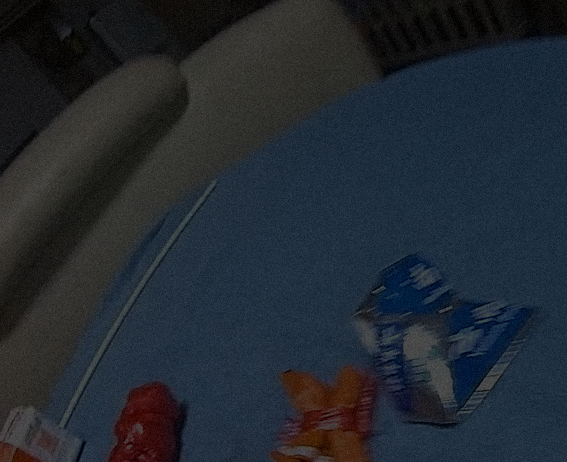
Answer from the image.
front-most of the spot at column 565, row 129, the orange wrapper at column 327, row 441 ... the orange wrapper at column 327, row 441
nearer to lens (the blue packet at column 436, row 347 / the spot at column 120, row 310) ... the blue packet at column 436, row 347
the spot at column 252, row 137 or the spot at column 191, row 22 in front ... the spot at column 252, row 137
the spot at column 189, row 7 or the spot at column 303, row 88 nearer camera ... the spot at column 303, row 88
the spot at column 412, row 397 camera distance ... 207 millimetres
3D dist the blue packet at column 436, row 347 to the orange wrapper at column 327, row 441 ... 69 millimetres
